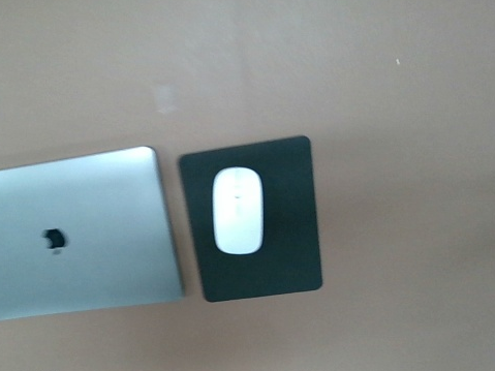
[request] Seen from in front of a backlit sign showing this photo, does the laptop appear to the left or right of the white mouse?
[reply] left
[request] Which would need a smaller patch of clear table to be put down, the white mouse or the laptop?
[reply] the white mouse
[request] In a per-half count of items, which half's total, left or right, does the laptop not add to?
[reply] right
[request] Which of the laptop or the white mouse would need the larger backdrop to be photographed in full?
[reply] the laptop
